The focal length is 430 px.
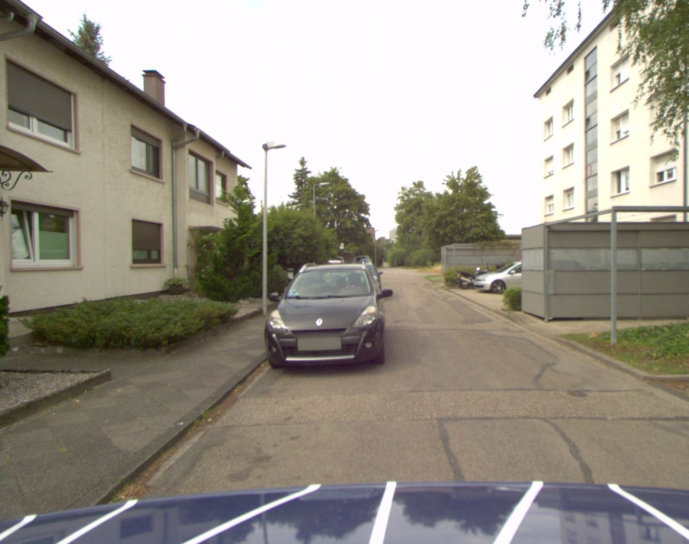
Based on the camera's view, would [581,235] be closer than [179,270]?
Yes

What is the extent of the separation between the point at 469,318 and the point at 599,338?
4.12 meters

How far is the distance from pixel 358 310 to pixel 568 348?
401 centimetres

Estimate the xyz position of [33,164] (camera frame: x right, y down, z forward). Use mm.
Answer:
(-6382, -2259, 9839)

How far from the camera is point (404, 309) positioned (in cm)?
1400

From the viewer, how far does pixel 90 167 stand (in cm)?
1162

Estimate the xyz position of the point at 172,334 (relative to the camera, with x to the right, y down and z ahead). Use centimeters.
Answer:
(-257, 96, 702)

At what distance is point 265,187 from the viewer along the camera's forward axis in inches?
466

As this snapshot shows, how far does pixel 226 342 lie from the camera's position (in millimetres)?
8842

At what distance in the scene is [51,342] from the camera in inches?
270

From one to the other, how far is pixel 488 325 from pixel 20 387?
29.2 ft

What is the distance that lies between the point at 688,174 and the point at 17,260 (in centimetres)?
2120

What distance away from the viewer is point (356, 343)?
570 centimetres

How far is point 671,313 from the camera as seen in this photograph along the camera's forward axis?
9181 mm

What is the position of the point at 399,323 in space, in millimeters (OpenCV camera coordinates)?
(1526, 1332, 11199)

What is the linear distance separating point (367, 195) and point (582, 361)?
43.8 m

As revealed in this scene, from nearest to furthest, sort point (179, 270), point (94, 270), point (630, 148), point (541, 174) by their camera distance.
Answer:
point (94, 270) < point (179, 270) < point (630, 148) < point (541, 174)

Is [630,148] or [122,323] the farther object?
[630,148]

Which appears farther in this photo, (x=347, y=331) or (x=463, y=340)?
(x=463, y=340)

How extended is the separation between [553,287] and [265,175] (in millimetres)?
7853

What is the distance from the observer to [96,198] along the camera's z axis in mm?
11772

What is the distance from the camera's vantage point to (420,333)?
9.50 m

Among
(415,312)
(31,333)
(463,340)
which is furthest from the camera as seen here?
(415,312)
